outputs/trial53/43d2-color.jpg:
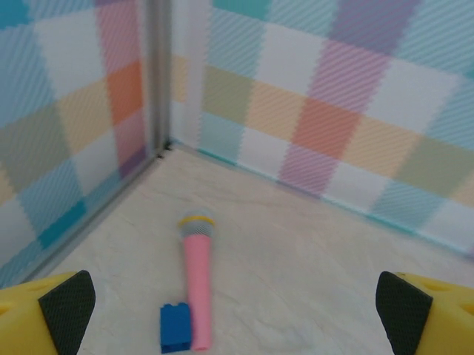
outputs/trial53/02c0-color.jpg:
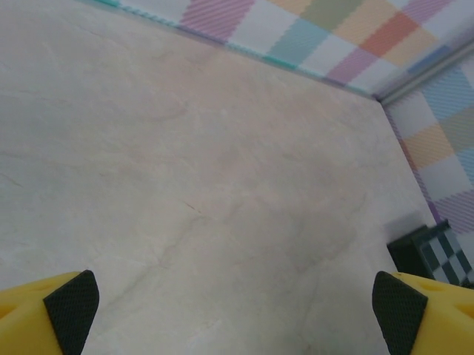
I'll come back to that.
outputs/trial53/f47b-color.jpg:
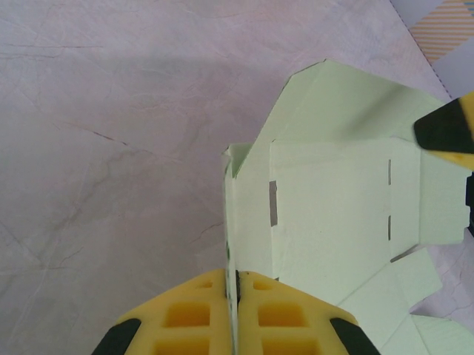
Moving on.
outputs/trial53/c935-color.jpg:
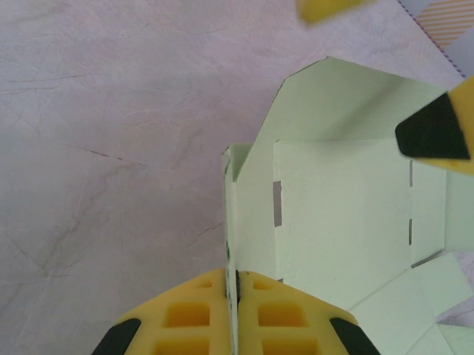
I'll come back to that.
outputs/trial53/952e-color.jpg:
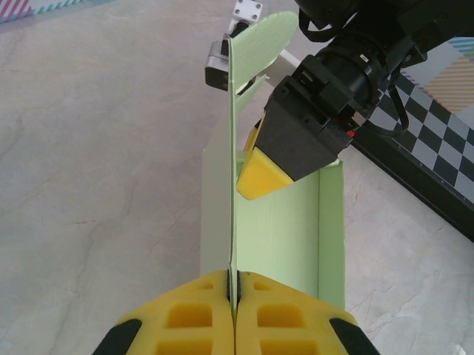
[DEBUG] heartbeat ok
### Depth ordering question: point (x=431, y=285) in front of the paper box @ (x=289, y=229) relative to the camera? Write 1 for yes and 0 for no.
0

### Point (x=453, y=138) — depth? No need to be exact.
474 millimeters

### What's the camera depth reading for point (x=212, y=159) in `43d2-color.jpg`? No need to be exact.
572 millimeters

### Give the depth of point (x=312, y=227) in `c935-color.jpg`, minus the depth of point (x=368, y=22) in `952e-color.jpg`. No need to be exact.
-76 millimeters

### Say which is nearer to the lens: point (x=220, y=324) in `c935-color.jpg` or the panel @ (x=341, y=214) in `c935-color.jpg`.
Point (x=220, y=324) in `c935-color.jpg`

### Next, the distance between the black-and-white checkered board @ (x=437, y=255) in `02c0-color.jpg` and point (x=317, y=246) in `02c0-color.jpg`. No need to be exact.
249 millimeters

